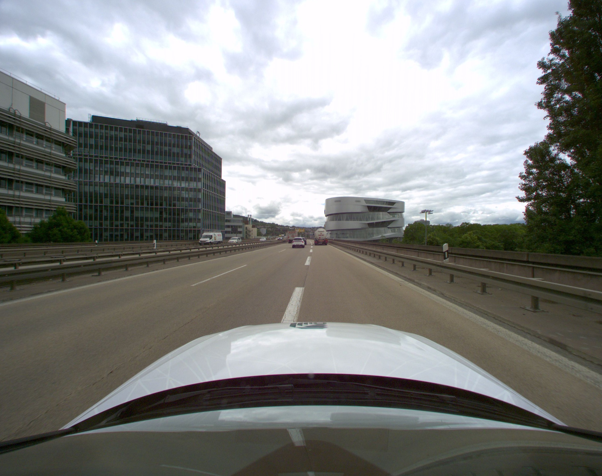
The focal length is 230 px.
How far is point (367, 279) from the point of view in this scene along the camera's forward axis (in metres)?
8.17

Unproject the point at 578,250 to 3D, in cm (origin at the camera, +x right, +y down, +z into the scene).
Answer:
(1408, 68, 1162)

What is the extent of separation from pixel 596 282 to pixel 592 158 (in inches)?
509

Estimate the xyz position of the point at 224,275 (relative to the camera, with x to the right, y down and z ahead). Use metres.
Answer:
(-3.46, 1.62, 9.67)

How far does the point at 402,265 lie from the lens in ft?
37.0

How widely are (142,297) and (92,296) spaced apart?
157cm

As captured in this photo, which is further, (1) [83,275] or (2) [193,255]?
(2) [193,255]

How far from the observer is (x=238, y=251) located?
25276 mm

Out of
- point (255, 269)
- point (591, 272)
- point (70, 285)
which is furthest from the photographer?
point (255, 269)

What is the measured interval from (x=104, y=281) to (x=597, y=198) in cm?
2313

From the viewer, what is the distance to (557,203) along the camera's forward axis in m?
13.0

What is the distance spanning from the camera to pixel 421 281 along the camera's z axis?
7.25m

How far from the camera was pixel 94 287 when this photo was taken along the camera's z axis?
7.43 m

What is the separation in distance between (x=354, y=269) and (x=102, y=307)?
890cm

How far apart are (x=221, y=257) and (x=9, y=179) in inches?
1789

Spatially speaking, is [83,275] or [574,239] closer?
[83,275]

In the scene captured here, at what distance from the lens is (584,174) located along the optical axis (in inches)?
443

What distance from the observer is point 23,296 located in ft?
20.6

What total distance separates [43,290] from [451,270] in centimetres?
1215

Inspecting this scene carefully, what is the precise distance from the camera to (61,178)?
4292 cm

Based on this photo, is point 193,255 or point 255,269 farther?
point 193,255

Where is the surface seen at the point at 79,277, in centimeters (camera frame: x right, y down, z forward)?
(-895, 158, 893)

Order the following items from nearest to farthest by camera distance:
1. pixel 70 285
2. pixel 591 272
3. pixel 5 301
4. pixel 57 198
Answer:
pixel 591 272 → pixel 5 301 → pixel 70 285 → pixel 57 198
